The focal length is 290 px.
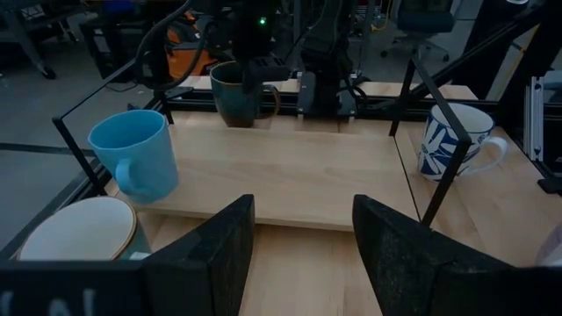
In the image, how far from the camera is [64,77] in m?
2.90

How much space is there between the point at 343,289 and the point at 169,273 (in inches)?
12.90

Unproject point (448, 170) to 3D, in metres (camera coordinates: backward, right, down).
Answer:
(-0.274, 0.160, 0.009)

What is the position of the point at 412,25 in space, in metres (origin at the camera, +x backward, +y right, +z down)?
(-2.765, 1.267, -1.327)

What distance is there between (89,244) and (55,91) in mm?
3213

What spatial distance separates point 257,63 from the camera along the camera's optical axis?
406 mm

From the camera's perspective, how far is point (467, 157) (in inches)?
16.03

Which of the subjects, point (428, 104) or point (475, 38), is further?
point (475, 38)

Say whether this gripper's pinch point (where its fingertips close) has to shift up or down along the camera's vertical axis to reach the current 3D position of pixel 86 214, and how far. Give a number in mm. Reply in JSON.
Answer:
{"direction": "down", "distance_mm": 32}

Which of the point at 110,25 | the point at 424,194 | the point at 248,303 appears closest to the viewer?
the point at 248,303

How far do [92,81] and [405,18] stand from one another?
124.54 inches

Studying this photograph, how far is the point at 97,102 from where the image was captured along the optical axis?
98.51 inches

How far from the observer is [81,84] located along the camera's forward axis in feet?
9.09

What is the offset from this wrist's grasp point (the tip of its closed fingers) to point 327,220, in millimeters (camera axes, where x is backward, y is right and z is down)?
(-244, 45, 55)

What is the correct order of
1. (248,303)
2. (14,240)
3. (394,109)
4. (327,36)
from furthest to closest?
(14,240) → (394,109) → (327,36) → (248,303)

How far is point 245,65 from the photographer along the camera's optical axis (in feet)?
1.40

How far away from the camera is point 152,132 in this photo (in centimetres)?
37.8

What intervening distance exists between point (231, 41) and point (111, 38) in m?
2.79

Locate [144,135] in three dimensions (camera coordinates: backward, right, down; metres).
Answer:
(-0.380, -0.186, -0.034)

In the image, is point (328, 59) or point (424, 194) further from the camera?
point (328, 59)

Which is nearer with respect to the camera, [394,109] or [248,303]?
[248,303]

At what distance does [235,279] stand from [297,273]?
11.38 inches

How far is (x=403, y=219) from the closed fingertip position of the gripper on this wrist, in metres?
0.04

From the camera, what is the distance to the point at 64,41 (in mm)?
3689

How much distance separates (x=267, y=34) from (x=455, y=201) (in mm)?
376

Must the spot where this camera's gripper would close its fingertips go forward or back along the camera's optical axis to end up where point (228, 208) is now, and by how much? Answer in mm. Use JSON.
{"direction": "back", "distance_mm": 17}

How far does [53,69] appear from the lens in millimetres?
3058
